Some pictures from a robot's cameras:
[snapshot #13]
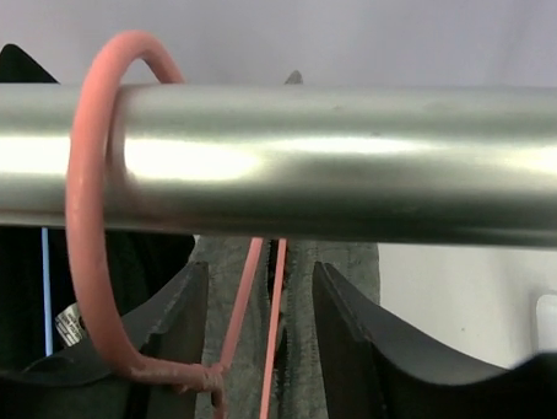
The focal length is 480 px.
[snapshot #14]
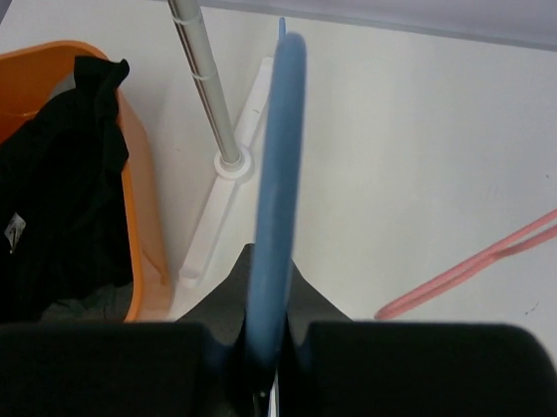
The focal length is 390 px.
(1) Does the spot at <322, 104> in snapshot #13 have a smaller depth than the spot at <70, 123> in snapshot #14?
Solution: yes
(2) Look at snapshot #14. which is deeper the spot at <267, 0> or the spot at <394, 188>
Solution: the spot at <267, 0>
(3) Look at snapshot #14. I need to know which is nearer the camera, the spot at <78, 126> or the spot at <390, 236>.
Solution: the spot at <78, 126>
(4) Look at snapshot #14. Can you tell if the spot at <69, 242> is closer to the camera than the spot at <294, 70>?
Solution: no
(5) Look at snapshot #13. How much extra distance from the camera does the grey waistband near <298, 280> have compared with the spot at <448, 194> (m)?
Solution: 0.203 meters
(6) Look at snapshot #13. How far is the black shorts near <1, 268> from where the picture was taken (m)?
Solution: 0.248 meters
